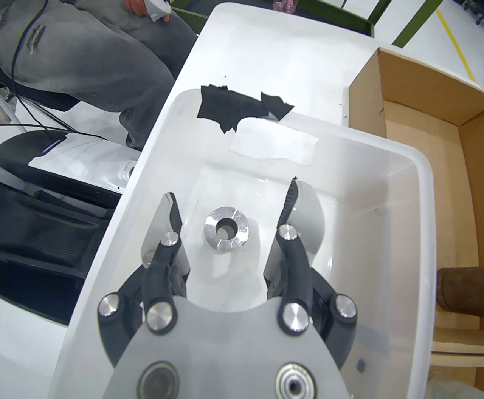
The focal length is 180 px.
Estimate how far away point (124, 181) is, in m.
0.451
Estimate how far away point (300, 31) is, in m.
0.314
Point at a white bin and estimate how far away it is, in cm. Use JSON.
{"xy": [416, 159], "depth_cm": 12.6}
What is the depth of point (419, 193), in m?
0.121
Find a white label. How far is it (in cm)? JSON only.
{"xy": [274, 141], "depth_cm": 15.7}
